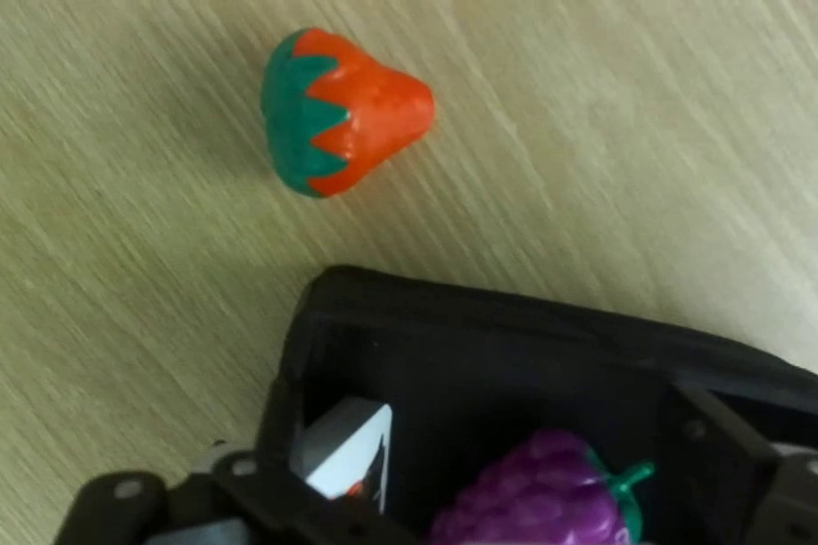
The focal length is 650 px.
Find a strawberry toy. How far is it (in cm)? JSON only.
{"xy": [348, 110], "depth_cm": 16.8}
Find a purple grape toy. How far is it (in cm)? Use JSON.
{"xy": [546, 500], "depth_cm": 19.6}
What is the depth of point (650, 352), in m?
0.201
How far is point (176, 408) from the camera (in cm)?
23.8
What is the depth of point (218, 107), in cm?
21.0
